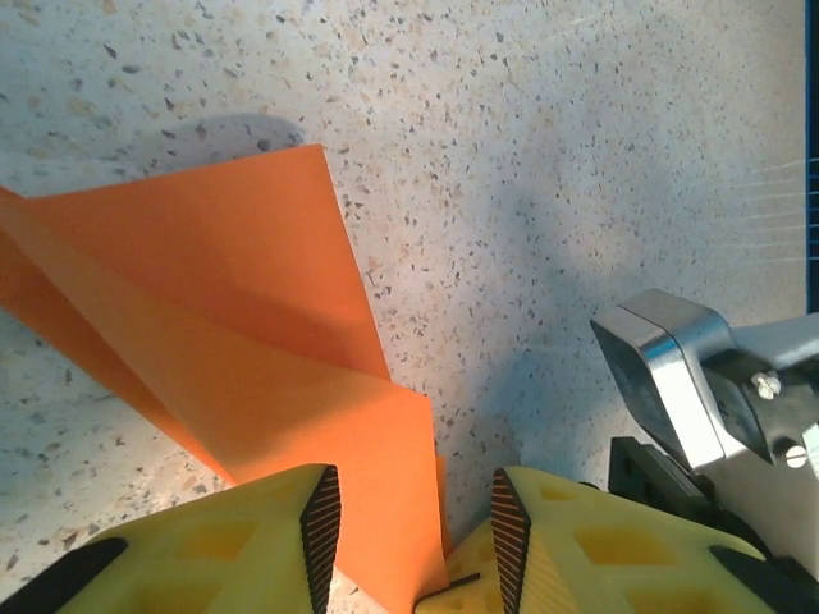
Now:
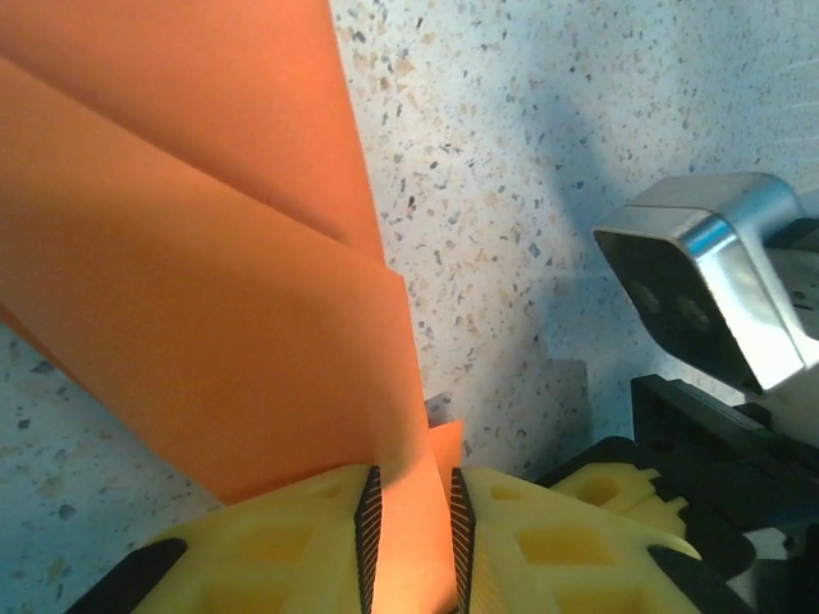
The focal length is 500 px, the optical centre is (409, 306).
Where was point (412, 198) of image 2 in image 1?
[458, 273]
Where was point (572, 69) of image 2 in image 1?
[557, 195]
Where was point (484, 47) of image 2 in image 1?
[503, 182]
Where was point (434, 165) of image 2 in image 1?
[471, 253]
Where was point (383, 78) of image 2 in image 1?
[446, 200]
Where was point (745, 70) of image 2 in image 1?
[680, 197]
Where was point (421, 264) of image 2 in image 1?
[461, 315]
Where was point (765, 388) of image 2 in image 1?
moved
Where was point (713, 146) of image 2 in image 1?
[658, 249]
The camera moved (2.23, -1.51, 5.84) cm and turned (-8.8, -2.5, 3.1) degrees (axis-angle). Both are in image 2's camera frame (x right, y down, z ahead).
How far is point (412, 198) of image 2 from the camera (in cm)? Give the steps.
Match in image 1: (458, 273)
Lens distortion: small
Corrected for the turn = (458, 273) rotated by (8.8, 2.5, -3.1) degrees = (478, 191)
Parallax in x = 478 - 412 = 66 px
Pixels from centre = 478 - 409 = 69 px
Depth = (focal length · move right - pixels from centre · move ahead) / parallax = (500 · 2.23 - 69 · 5.84) / 66 = (1115 - 402.96) / 66 = 712.04 / 66 = 10.8 cm
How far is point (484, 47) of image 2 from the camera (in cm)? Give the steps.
Match in image 1: (503, 182)
Lens distortion: small
Corrected for the turn = (503, 182) rotated by (8.8, 2.5, -3.1) degrees = (522, 89)
Parallax in y = 89 - 47 = 42 px
Pixels from centre = 89 - 306 = -217 px
Depth = (focal length · move down - pixels from centre · move ahead) / parallax = (500 · (-1.51) - (-217) · 5.84) / 42 = (-755 - (-1267.28)) / 42 = 512.28 / 42 = 12.2 cm
